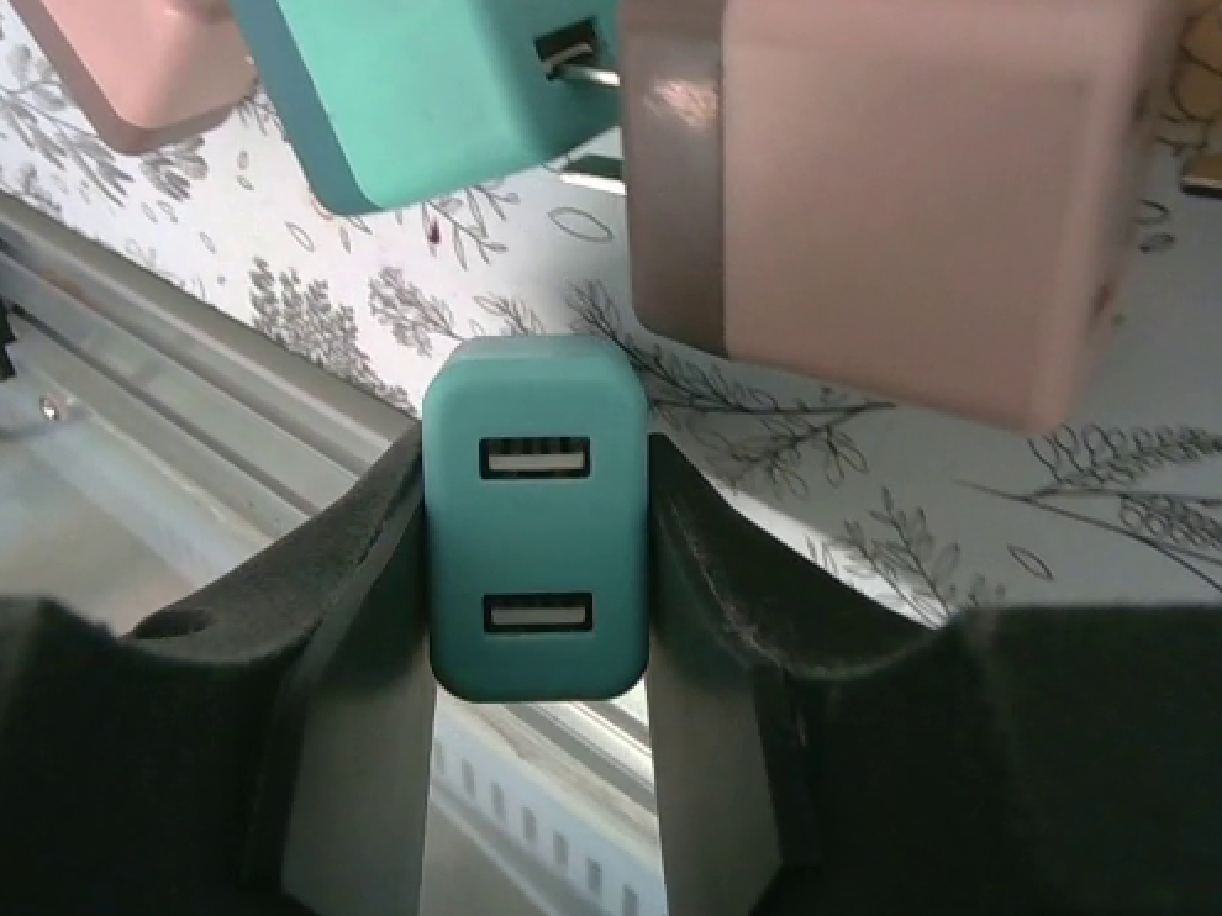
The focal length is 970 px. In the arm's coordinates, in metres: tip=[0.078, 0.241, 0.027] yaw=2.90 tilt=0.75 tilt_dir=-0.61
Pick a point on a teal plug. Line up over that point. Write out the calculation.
Teal plug: at (536, 423)
Where the gripper would land: (609, 401)
Error right in the image ≈ 0.018 m (measured in the arm's xy plane; from this camera angle, the point appears left of the landing spot)
Error up in the image ≈ 0.030 m (measured in the arm's xy plane; from this camera angle, the point appears below the landing spot)
Image right, in the arm's axes = (cos(yaw), sin(yaw)) = (cos(2.90), sin(2.90)) = (-0.971, 0.239)
Image up, in the arm's axes = (-sin(yaw), cos(yaw)) = (-0.239, -0.971)
Move = error right * image right + error up * image up = 0.018 * (-0.971, 0.239) + 0.030 * (-0.239, -0.971) = (-0.025, -0.025) m
Target = tip + move = (0.078, 0.241) + (-0.025, -0.025) = (0.053, 0.216) m
Length of the move = sqrt((-0.025)^2 + (-0.025)^2) = 0.035 m
Lined up before the move (within 0.02 m)? 0.035 >= 0.02, so no
